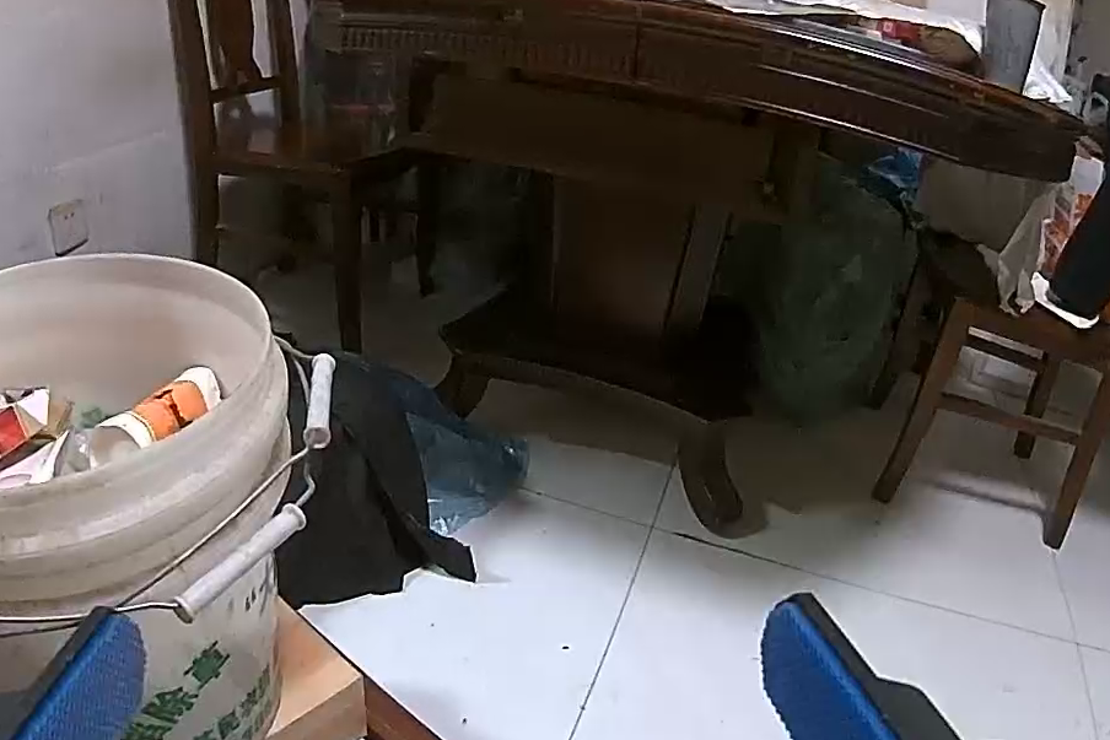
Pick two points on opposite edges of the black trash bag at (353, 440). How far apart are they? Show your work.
Real size: about 33.1 cm
Edge pixels: (340, 355), (378, 592)
Apparent size = sqrt((378 - 340)^2 + (592 - 355)^2) = 240 px
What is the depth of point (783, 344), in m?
1.185
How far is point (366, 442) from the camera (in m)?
0.935
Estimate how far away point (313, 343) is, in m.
1.492
